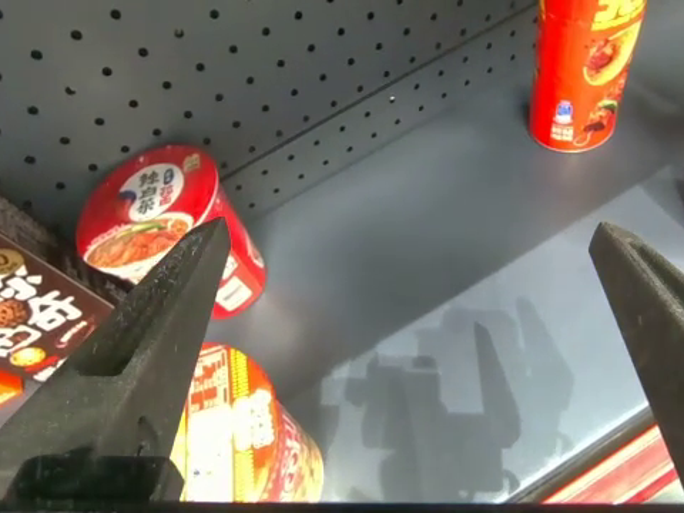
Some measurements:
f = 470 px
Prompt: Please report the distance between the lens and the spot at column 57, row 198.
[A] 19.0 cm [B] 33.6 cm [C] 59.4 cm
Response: [B]

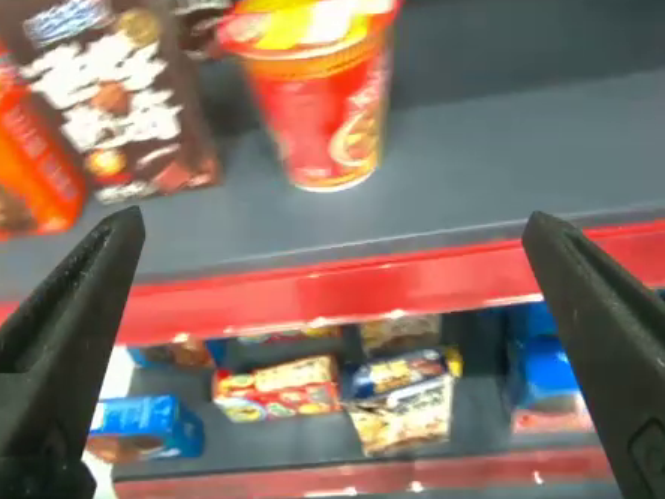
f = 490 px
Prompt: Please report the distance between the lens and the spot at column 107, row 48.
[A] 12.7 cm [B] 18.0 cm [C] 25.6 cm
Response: [C]

